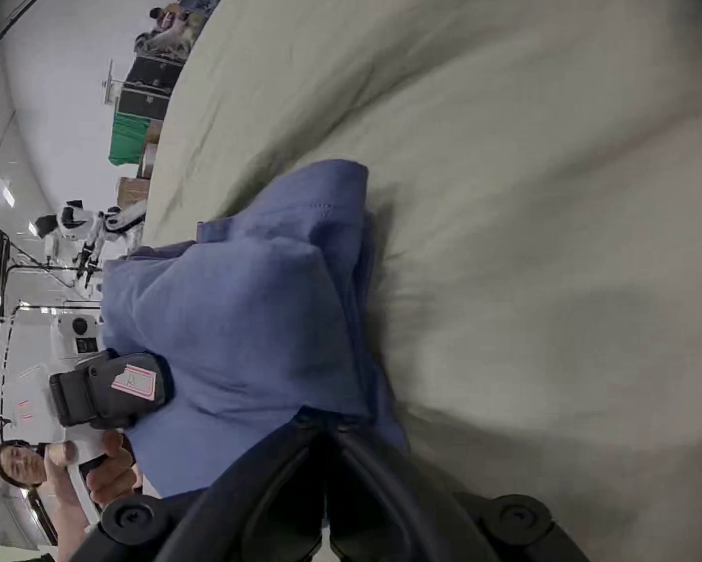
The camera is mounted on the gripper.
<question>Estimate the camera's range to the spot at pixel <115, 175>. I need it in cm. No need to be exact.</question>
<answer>621 cm.</answer>
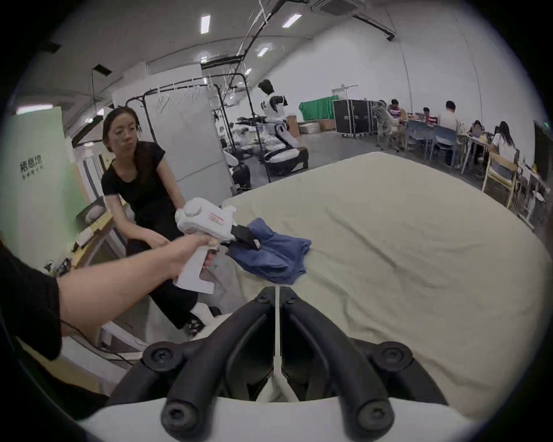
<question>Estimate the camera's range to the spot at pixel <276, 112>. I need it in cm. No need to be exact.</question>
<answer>202 cm.</answer>
